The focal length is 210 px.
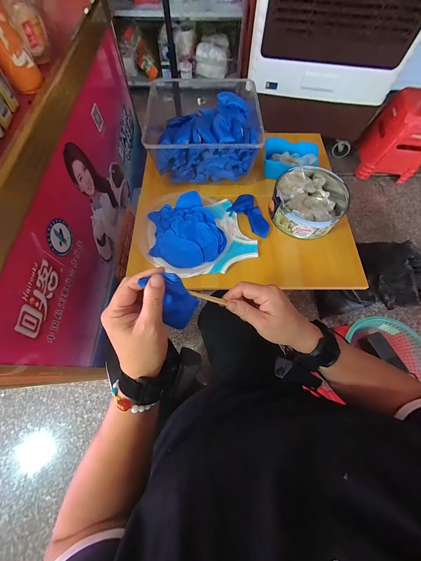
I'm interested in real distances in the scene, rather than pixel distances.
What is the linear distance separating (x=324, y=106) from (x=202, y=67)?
86.7 cm

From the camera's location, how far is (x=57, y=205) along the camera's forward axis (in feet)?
1.68

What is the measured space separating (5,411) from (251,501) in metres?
1.06

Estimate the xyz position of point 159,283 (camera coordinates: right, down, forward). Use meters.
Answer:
(-0.058, 0.003, 0.245)

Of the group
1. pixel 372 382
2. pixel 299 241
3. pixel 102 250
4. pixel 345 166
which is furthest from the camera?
pixel 345 166

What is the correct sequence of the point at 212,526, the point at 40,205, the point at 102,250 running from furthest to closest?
1. the point at 102,250
2. the point at 40,205
3. the point at 212,526

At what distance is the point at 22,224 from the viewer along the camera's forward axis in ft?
1.36

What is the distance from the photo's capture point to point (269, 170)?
622mm

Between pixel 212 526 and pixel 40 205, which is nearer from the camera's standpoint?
pixel 212 526

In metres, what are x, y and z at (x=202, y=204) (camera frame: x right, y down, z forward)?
(-0.022, -0.207, 0.584)

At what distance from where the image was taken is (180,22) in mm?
1278

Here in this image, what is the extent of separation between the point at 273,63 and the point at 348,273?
1039 millimetres

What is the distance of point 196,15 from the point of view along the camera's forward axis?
1243 millimetres

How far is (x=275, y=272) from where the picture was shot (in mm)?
541

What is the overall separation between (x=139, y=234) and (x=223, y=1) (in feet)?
5.16

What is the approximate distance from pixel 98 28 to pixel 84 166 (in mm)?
420

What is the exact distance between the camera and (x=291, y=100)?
1.07 m

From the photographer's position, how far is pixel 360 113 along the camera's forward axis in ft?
3.56

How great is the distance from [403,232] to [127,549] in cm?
153.3

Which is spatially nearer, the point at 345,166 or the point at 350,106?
the point at 350,106

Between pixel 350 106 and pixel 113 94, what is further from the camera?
pixel 350 106

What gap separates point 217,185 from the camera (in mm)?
649

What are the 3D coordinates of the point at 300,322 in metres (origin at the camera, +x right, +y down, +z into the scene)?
(0.123, 0.057, 0.295)
